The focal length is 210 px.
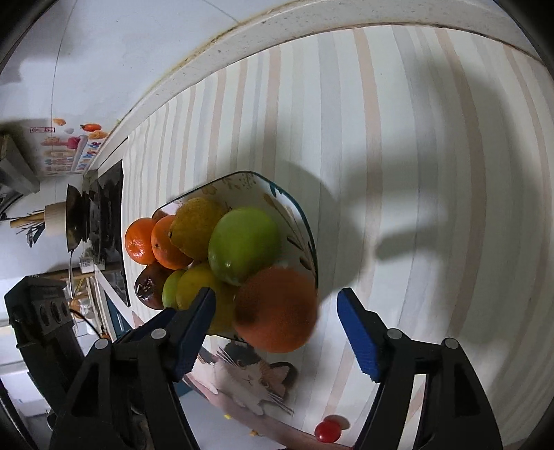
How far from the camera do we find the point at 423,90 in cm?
10.7

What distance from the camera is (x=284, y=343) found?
0.421ft

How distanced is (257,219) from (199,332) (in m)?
0.087

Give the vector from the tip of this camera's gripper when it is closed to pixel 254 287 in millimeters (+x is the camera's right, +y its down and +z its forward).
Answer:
(-14, -4, 2)

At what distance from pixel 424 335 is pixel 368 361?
10.4cm

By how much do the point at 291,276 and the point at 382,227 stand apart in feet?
0.251

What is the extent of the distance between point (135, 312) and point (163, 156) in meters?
0.415

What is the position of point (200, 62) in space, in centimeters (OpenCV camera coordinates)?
(-9.6, -22.4, 19.6)

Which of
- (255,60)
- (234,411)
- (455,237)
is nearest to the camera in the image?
(455,237)

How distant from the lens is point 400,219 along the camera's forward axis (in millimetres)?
135

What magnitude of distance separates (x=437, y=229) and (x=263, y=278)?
126mm

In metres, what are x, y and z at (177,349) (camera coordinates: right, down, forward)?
(-0.038, 0.044, 0.069)

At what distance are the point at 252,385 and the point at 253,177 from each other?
25.5 centimetres

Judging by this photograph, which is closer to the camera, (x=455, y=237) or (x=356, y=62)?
(x=455, y=237)

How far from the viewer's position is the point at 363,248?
15.2 centimetres

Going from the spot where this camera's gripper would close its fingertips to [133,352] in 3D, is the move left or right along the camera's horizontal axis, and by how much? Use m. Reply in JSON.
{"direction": "left", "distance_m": 0.059}

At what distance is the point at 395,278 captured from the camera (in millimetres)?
139

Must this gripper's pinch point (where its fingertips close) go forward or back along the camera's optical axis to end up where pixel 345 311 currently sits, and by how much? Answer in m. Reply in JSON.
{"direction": "back", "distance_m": 0.028}

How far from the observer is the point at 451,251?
0.114 meters

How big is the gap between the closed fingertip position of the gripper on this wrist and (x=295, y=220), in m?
0.055

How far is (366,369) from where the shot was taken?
6.8cm

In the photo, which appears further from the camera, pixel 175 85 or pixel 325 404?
pixel 175 85

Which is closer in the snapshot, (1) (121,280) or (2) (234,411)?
(2) (234,411)

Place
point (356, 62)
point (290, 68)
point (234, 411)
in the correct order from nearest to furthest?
point (356, 62) < point (290, 68) < point (234, 411)

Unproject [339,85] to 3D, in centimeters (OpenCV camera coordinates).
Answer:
(5.5, -12.9, 14.5)

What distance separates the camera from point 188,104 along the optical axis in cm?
25.7

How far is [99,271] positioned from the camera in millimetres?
739
